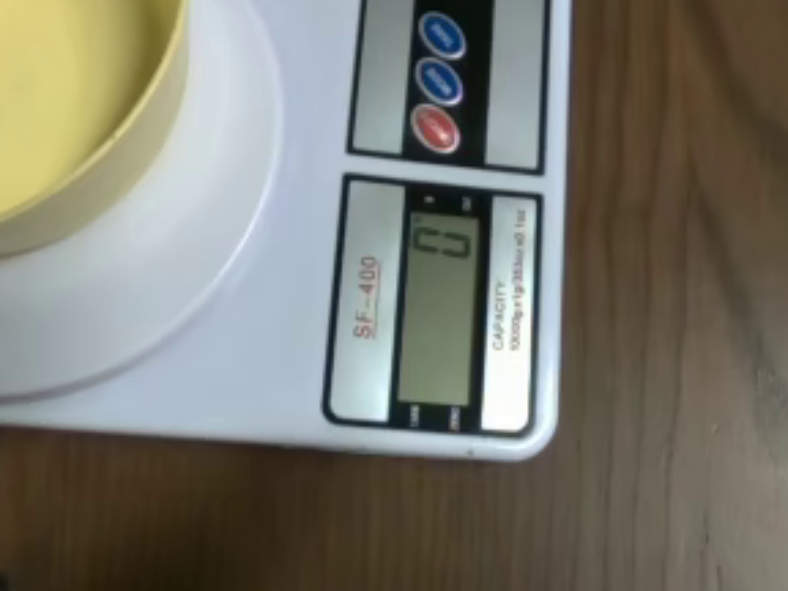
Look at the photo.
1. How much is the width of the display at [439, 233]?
roughly 0.7 inches
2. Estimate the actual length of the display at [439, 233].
roughly 2.0 inches
